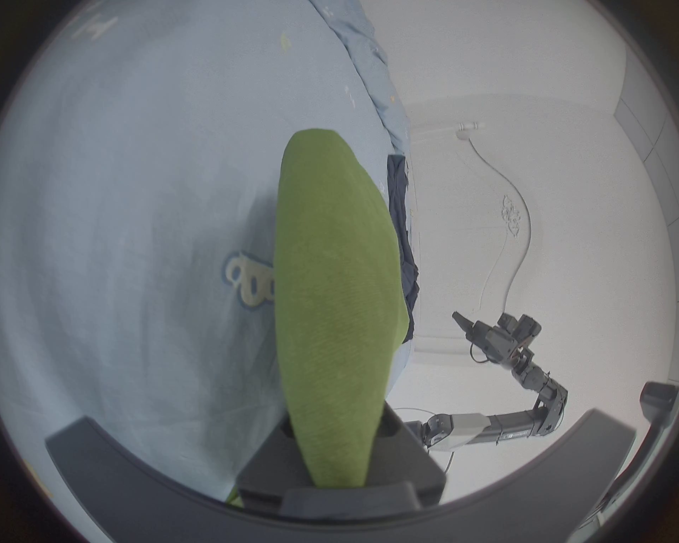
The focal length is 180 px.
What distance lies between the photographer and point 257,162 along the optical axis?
0.393 feet

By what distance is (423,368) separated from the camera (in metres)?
0.786

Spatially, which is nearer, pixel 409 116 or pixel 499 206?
pixel 499 206

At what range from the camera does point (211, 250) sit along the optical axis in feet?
0.308

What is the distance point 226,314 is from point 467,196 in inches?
44.94

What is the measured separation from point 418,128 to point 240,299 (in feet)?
5.001

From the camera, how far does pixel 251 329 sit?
11.7 cm

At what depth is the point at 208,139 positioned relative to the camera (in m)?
0.083

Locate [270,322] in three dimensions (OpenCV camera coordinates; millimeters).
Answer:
(-51, 38, 130)

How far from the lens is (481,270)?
0.747 meters

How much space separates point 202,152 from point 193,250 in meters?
0.060

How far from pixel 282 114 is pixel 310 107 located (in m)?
0.067

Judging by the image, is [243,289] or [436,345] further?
[436,345]

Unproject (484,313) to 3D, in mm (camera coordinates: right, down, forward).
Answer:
(678, 195, 708)

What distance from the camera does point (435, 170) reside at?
94.1 cm

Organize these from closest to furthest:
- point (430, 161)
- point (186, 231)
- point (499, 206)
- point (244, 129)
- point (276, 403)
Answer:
point (186, 231) < point (244, 129) < point (276, 403) < point (499, 206) < point (430, 161)

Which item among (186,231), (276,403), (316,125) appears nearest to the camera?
(186,231)

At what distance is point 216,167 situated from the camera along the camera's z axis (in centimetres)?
9.2

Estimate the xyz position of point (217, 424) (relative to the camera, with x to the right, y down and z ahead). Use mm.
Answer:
(-77, 97, 81)

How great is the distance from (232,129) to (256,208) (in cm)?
6.1

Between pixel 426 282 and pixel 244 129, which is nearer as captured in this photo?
pixel 244 129

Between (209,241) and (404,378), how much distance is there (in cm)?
99.7

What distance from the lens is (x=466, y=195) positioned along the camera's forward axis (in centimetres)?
83.2
